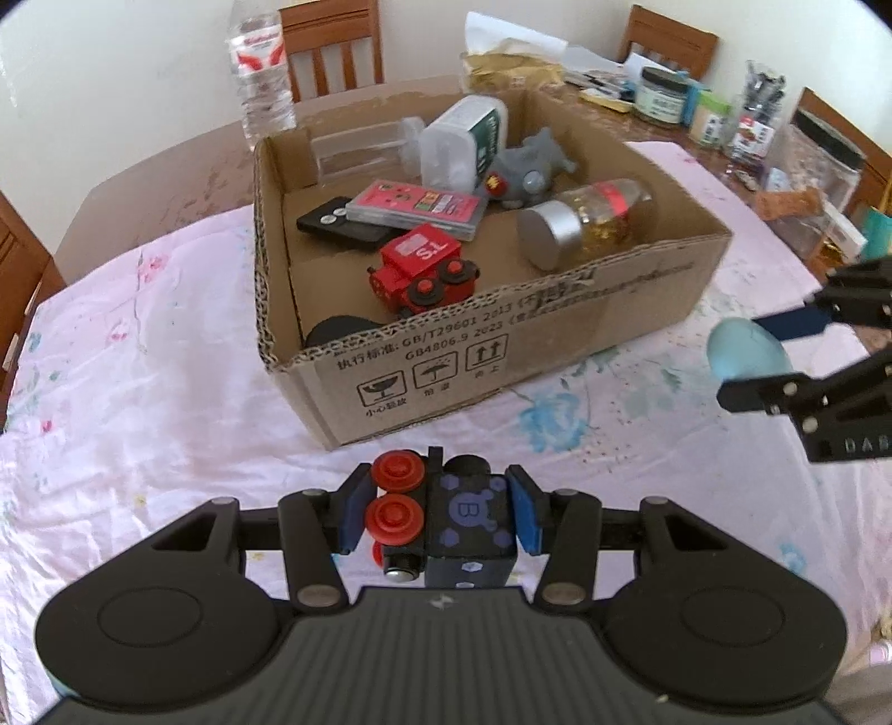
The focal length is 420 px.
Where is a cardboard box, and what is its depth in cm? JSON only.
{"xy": [528, 320], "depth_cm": 17.3}
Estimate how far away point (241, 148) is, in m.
0.414
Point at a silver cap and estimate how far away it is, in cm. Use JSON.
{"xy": [549, 230], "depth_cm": 21.6}
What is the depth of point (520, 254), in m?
0.255
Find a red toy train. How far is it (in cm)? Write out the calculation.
Position in the image: (422, 272)
Edge pixels: (377, 296), (460, 253)
Span in pixels = sqrt((460 - 377)^2 + (296 - 253)^2) = 93 px
Physical span ≈ 5.1 cm
Depth = focal length * physical span / span in pixels = 420 * 5.1 / 93 = 23.0 cm
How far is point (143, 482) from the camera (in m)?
0.187
